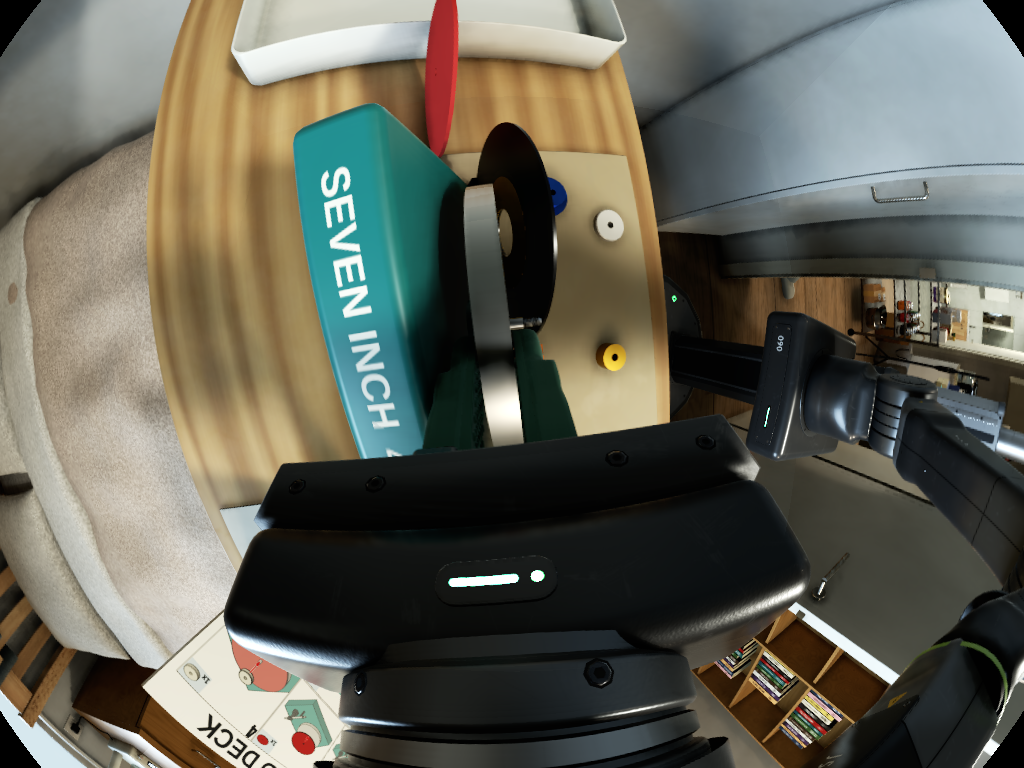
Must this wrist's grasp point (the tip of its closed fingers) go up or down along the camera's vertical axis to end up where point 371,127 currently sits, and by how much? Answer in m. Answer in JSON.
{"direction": "up", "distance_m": 0.065}

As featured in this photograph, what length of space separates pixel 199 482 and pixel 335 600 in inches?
17.03

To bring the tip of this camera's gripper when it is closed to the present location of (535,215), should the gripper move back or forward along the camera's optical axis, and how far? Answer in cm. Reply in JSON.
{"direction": "forward", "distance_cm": 4.7}

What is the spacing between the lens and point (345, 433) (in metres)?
0.353

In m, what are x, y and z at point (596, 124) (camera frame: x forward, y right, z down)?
(0.365, 0.104, -0.320)

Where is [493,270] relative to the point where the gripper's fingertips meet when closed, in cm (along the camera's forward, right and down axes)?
(-2.6, -0.1, -3.0)

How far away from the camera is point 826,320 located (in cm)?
186.2

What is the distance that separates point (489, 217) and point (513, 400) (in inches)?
3.09

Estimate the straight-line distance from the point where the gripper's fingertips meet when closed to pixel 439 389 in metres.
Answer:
0.047

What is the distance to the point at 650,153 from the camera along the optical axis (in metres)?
1.076

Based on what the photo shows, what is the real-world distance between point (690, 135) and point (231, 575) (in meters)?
1.745

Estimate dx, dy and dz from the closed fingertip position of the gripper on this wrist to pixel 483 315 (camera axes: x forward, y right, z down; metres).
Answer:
(-0.025, -0.004, -0.012)

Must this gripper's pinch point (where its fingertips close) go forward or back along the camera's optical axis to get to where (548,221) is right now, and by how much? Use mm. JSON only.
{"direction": "forward", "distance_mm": 33}

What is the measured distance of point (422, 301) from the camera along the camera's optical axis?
0.124m

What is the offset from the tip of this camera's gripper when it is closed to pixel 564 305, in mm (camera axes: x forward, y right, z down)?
(225, 63, -71)

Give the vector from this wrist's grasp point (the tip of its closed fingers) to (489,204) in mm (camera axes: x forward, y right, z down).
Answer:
(-14, -3, -66)

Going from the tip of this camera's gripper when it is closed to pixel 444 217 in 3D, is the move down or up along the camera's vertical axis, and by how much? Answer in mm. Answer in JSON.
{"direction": "up", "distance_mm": 69}

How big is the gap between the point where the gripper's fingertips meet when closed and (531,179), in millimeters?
120

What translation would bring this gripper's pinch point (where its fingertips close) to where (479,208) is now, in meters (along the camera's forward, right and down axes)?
(-0.015, -0.008, -0.063)

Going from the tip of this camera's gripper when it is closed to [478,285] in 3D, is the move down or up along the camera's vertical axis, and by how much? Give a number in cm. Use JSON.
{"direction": "up", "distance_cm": 2.4}
